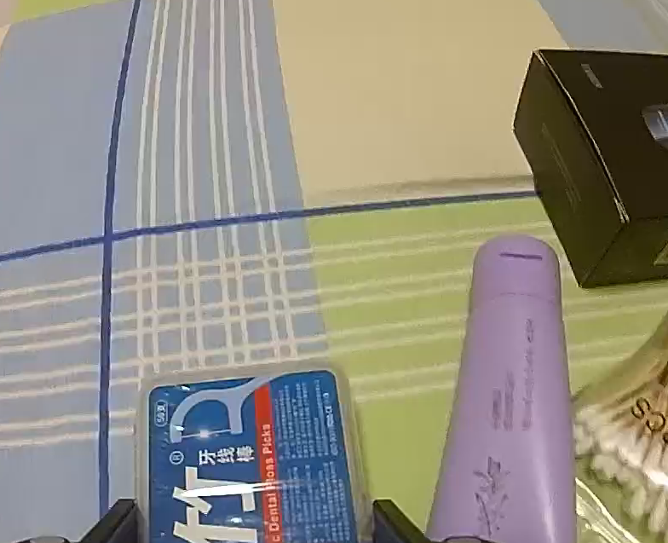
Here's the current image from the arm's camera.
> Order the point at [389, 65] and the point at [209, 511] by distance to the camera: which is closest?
The point at [209, 511] is nearer the lens.
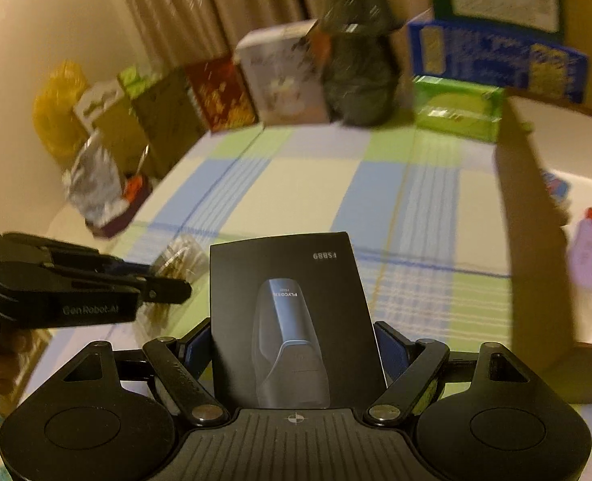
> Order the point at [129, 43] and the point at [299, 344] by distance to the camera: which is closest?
The point at [299, 344] is nearer the lens.
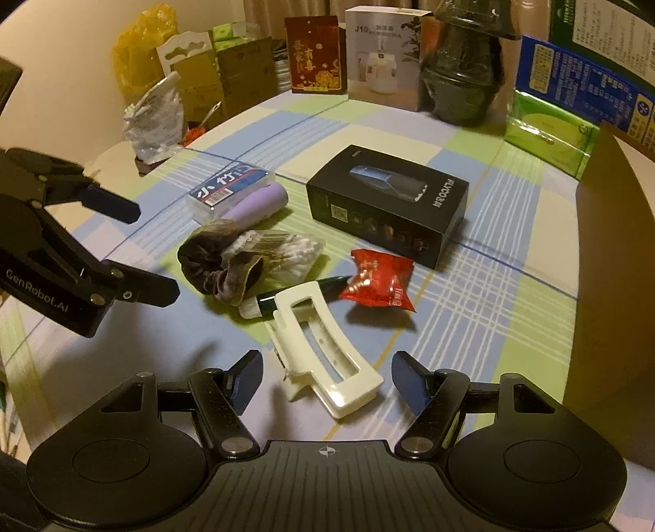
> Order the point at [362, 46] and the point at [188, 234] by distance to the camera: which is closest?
The point at [188, 234] is nearer the lens.
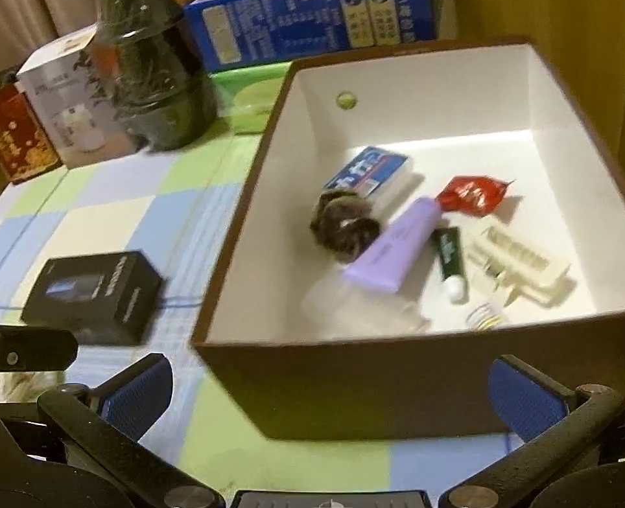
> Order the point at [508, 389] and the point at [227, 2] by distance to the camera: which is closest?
The point at [508, 389] is nearer the lens.
